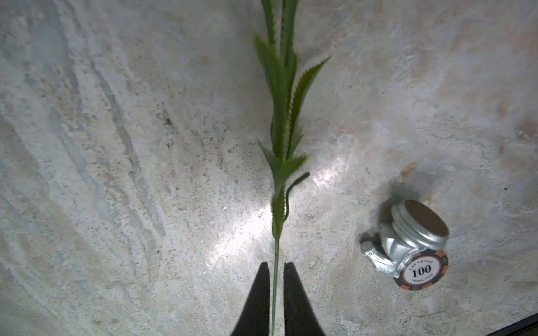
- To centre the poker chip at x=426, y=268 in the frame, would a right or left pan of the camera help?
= right
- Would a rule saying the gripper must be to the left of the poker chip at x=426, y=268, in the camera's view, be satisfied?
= yes
